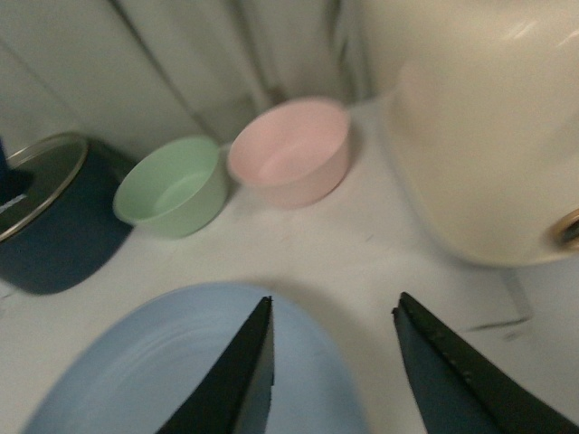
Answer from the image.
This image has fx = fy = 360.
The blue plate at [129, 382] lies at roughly 269 mm from the camera.
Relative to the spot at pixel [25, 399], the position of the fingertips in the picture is higher.
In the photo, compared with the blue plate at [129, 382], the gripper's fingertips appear higher.
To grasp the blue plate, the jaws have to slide left.
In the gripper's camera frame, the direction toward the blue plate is down.
